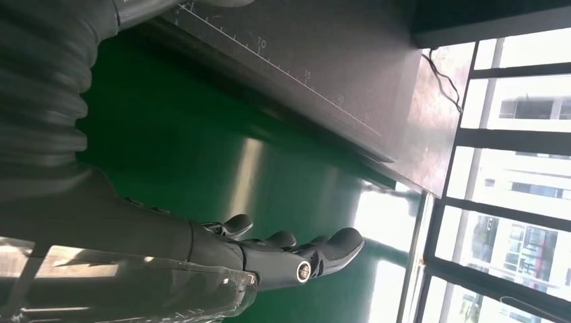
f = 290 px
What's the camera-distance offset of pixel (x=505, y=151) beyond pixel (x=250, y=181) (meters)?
Roughly 2.03 m
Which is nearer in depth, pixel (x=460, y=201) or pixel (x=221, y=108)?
Pixel (x=221, y=108)
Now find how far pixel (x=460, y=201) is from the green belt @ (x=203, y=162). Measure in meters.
Roughly 2.66 m
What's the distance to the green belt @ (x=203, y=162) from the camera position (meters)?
Roughly 0.23 m
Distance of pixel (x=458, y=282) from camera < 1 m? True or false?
False
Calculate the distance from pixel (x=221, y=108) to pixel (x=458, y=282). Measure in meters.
Roughly 2.61 m
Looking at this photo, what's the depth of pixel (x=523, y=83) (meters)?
Roughly 2.42 m
